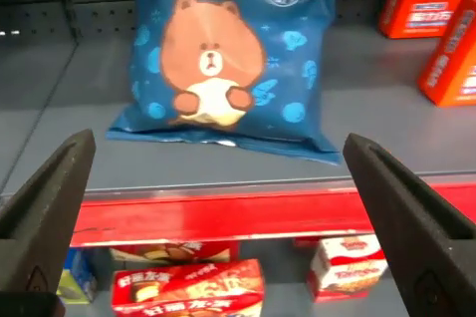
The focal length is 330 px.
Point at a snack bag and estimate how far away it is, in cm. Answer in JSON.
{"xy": [225, 66], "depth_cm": 22.8}
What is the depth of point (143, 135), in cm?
27.9
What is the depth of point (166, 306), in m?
0.462
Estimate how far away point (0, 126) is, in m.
0.315
